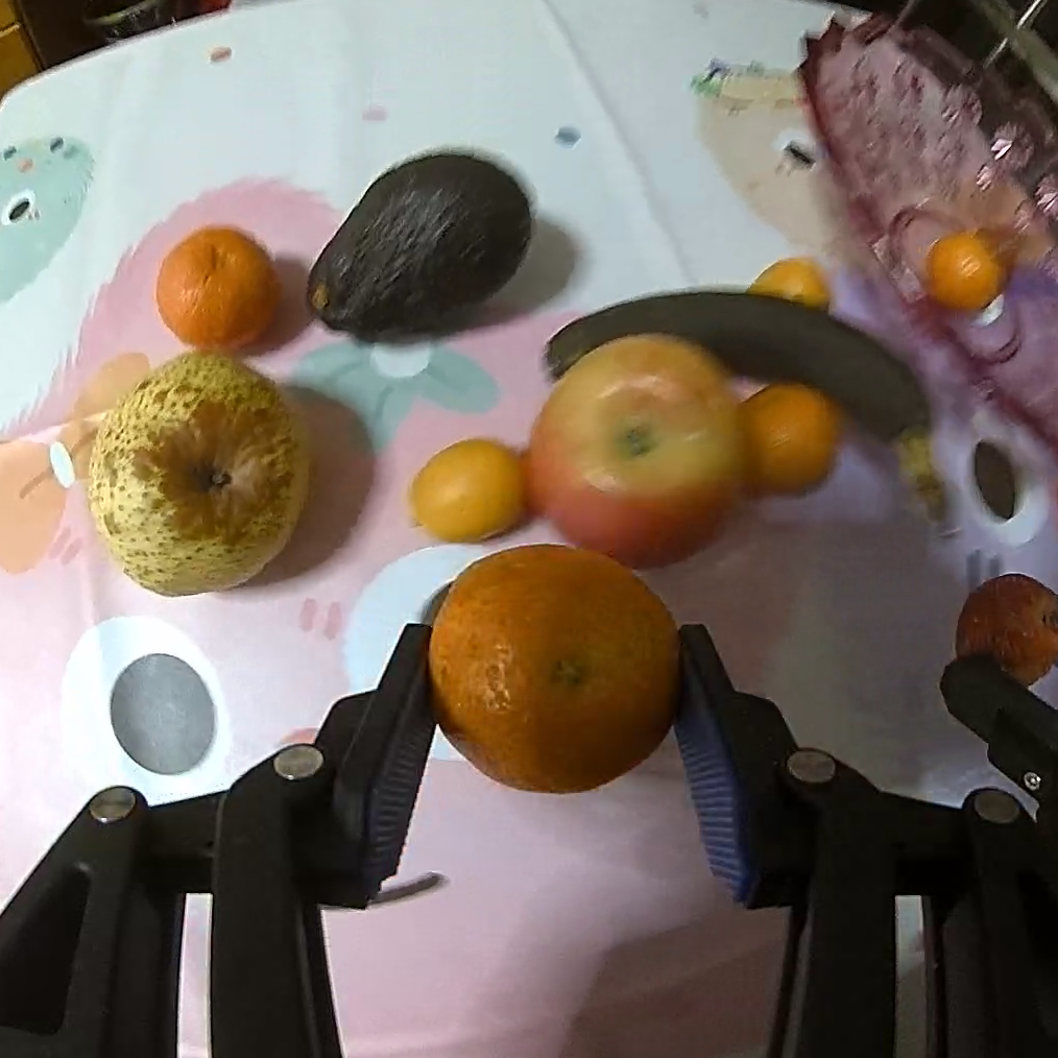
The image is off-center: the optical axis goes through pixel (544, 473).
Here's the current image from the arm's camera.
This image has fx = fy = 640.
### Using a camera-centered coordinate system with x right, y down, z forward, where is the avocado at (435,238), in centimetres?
(-3.4, -7.5, 18.5)

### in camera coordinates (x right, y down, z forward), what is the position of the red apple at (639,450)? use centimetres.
(2.5, -0.9, 16.9)

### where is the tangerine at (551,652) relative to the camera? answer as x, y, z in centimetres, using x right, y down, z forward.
(0.1, 2.6, 9.5)

